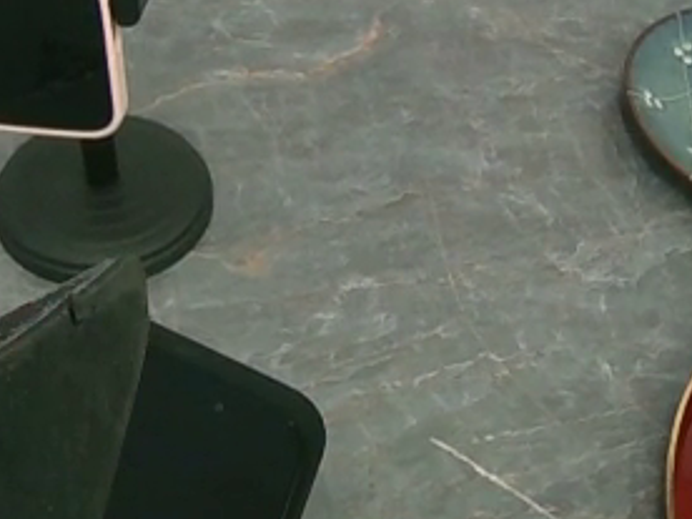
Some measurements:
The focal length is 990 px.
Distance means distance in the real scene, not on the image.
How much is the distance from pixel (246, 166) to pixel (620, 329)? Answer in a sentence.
I'd say 22.7 centimetres.
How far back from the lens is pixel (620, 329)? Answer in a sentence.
Pixel (620, 329) sits about 51.8 centimetres away.
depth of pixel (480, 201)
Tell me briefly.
Close to 56.7 centimetres.
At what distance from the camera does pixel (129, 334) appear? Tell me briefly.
Depth: 14.6 centimetres.
